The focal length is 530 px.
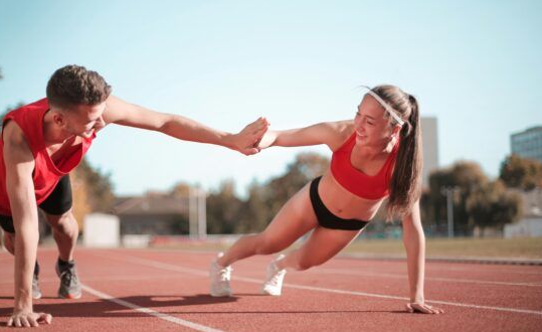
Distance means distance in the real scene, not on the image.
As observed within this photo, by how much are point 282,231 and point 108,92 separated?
208cm

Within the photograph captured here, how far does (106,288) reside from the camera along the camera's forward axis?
23.5 feet

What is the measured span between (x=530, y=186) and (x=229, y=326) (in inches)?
820

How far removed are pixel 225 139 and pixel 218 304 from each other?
5.25ft

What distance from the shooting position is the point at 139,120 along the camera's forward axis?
4508 mm

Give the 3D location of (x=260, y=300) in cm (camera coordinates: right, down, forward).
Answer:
(-10, 137, 545)

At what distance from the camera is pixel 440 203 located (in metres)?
56.6

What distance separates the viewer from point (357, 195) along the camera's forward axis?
4.52 m

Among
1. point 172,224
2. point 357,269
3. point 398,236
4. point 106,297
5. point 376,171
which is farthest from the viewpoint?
point 172,224

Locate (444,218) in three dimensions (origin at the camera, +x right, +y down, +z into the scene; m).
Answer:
(18.16, 5.51, 55.90)

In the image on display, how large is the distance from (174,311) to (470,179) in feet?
179

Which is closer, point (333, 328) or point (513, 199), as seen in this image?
point (333, 328)

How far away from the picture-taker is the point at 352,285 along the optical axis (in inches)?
279

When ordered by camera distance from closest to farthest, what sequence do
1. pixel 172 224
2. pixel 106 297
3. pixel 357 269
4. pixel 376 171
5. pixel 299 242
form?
pixel 376 171 < pixel 106 297 < pixel 357 269 < pixel 299 242 < pixel 172 224

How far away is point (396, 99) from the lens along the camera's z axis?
165 inches

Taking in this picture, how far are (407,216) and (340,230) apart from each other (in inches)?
26.3

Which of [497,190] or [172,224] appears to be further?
[172,224]

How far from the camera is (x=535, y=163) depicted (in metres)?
16.7

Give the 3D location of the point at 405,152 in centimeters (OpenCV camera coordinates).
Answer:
(109, -11, 431)

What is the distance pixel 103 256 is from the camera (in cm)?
2101

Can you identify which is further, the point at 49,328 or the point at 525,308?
the point at 525,308

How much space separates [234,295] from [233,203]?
64.6m

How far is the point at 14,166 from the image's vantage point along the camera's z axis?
3.72 m
